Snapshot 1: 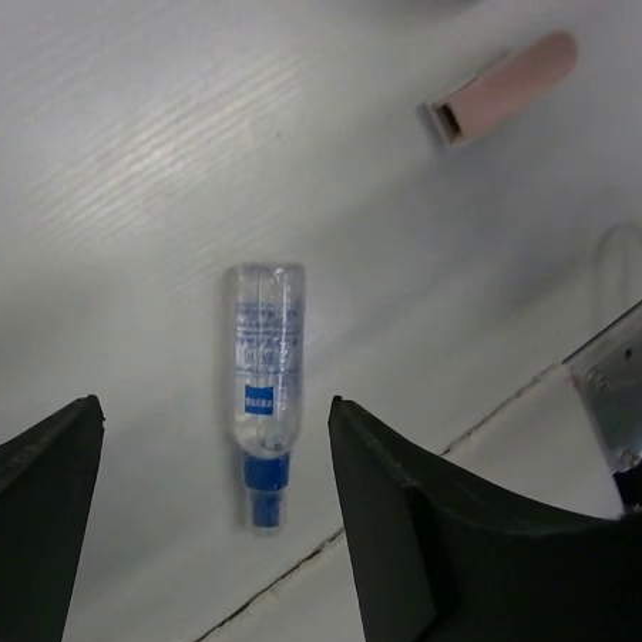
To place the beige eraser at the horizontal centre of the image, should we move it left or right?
left
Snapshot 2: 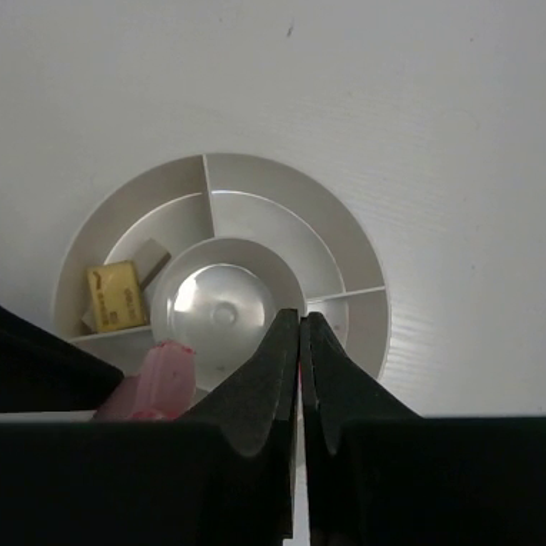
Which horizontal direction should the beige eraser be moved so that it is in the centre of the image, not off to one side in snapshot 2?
right
